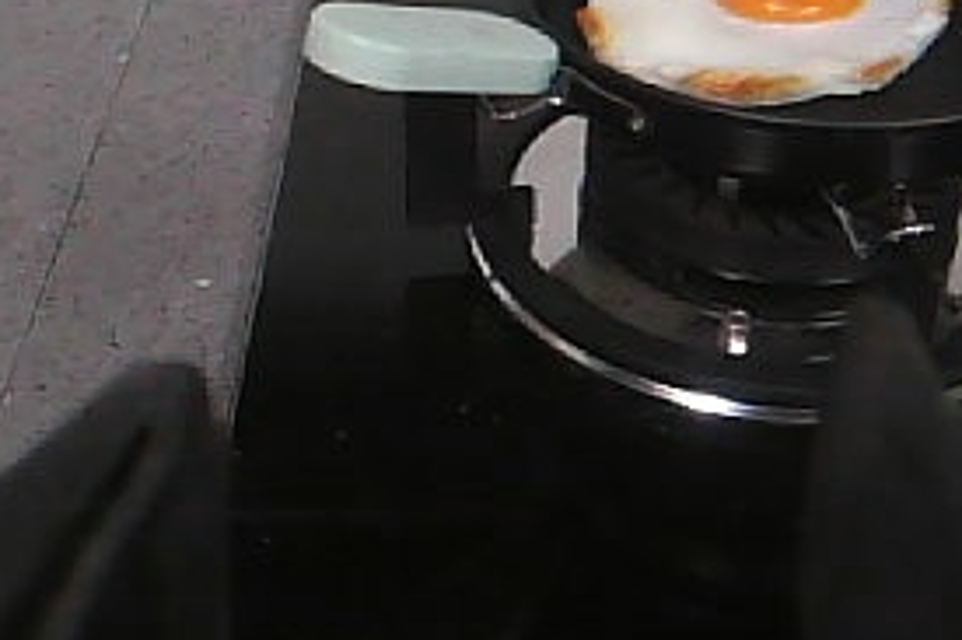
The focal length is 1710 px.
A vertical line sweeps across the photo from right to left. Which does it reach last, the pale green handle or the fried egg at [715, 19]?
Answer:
The pale green handle
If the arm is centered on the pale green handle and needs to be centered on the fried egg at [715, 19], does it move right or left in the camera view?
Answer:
Right
